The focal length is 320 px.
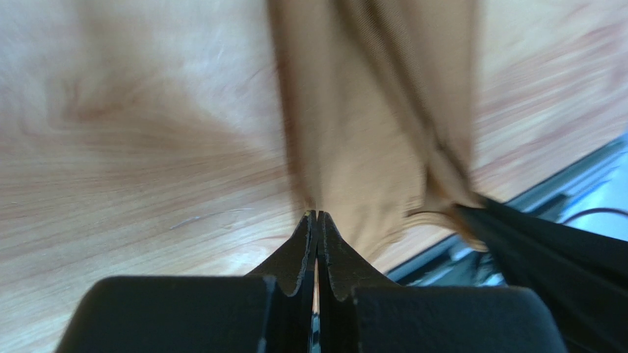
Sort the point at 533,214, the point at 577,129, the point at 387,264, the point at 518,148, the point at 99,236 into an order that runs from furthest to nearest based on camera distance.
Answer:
the point at 533,214
the point at 577,129
the point at 518,148
the point at 387,264
the point at 99,236

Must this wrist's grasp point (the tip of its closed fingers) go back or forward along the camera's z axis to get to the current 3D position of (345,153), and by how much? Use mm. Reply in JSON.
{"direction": "forward", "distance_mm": 22}

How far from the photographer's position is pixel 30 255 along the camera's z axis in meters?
0.109

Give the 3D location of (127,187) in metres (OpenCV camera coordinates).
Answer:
(-0.070, 0.003, 0.116)

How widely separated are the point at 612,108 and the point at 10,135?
54.9 cm

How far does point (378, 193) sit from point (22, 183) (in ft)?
0.548

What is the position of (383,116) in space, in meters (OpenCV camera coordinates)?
(0.036, -0.035, 0.175)

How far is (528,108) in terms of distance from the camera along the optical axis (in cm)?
26.5

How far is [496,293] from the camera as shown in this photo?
32 millimetres

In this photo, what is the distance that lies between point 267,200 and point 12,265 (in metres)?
0.095

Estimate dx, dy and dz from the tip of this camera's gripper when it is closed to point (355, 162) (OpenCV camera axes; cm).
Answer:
(2.2, -2.9, 3.0)

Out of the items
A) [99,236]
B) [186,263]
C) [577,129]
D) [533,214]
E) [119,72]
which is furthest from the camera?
[533,214]

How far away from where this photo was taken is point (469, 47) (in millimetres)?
185

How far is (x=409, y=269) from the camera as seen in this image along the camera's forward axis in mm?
289

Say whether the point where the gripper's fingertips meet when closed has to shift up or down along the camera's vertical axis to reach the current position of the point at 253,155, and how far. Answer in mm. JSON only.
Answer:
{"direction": "up", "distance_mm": 29}

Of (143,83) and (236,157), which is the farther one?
(236,157)

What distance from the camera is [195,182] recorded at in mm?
130

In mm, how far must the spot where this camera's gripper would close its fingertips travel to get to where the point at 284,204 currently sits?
23

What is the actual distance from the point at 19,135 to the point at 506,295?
0.124 m

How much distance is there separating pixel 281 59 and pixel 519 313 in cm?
11.7

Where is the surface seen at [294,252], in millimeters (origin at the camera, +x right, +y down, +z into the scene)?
(-7, 22, 95)

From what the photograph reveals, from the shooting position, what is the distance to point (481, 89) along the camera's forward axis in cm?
21.3

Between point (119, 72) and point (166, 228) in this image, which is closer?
point (119, 72)

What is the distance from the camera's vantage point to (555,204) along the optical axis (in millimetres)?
428

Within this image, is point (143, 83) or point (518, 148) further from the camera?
point (518, 148)

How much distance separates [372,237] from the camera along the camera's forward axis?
0.222 meters

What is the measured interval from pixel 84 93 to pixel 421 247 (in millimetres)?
260
